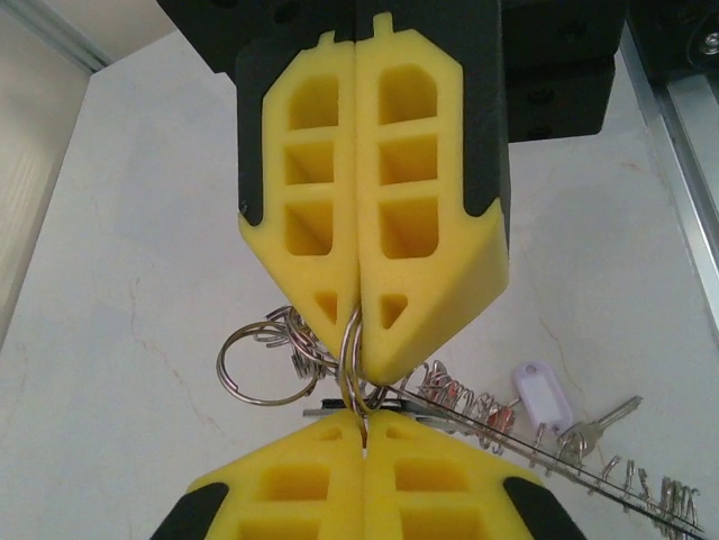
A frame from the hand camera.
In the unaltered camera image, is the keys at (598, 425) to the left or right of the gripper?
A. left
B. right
B.
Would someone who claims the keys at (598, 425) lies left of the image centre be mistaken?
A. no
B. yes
B.
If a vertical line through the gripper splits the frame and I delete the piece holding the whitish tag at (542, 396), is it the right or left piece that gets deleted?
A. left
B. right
B.
